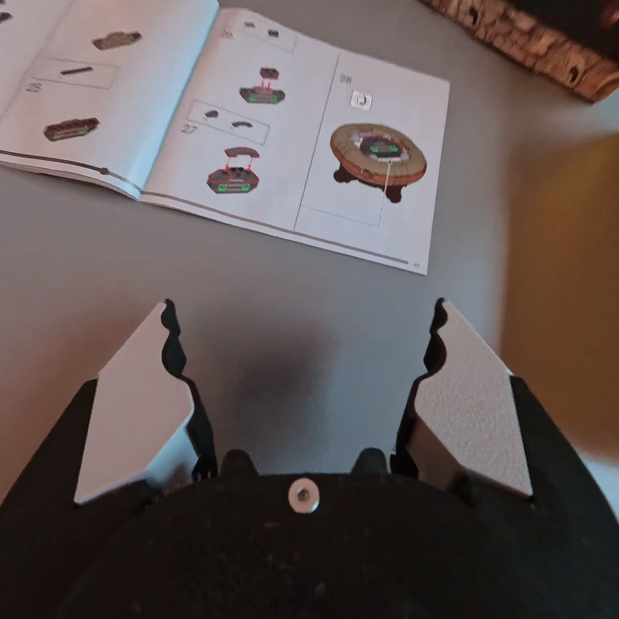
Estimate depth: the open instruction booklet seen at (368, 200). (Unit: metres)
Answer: approx. 0.190 m
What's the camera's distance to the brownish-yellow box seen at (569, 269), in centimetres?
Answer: approx. 19.9 cm
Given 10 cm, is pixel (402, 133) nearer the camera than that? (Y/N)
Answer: N
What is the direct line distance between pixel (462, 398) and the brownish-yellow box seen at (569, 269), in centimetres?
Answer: approx. 20.5 cm
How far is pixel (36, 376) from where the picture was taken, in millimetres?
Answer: approx. 141 mm
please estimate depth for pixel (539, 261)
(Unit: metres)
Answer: approx. 0.197 m
